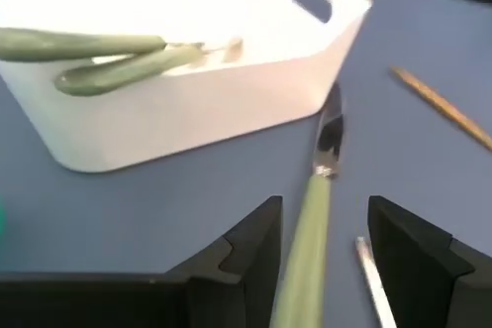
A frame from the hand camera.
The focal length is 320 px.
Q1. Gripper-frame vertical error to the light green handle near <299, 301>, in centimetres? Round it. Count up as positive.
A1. -5

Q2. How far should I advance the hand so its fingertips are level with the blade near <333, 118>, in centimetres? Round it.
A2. 13

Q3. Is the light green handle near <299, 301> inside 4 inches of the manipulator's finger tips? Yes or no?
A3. yes

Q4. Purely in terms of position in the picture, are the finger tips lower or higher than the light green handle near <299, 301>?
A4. higher

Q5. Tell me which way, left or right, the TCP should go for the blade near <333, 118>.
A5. right

